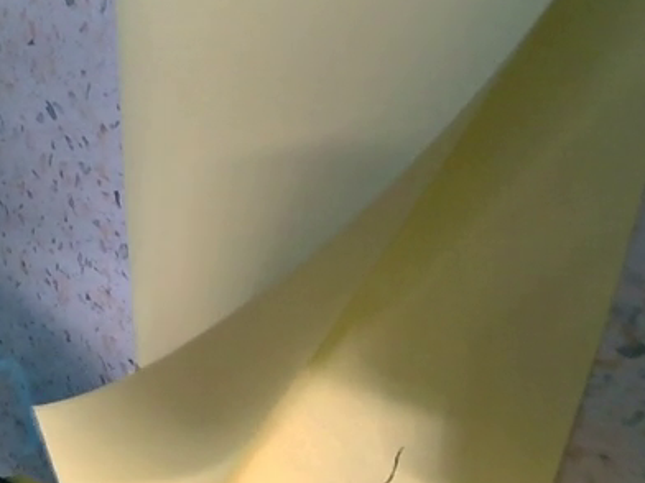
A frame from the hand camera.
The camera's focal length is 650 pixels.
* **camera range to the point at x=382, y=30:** 3.6 in
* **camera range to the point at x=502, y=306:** 3.5 in
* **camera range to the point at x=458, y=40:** 3.3 in
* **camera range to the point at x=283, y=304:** 4.5 in
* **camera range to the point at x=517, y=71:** 3.2 in
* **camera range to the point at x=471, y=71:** 3.3 in
